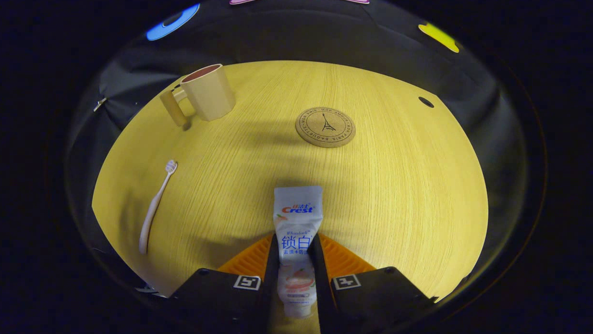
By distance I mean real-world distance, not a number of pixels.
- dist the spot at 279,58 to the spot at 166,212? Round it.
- Best guess: 57 centimeters.
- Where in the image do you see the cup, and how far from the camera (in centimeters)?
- 207,92, 19 centimeters
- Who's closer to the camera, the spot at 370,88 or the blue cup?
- This photo doesn't show any blue cup.
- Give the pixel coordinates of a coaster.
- 325,126
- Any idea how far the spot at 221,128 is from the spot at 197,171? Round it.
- 10 centimeters
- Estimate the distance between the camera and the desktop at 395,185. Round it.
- Close to 18 centimeters.
